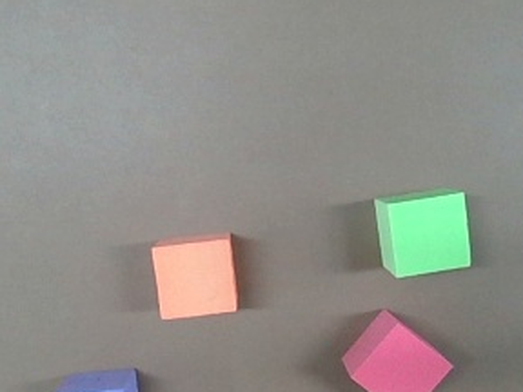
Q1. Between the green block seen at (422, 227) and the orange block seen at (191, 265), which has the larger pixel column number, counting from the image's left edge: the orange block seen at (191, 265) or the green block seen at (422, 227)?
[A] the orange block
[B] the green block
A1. B

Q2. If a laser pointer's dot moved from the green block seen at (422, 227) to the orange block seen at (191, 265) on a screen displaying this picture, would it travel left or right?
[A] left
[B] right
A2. A

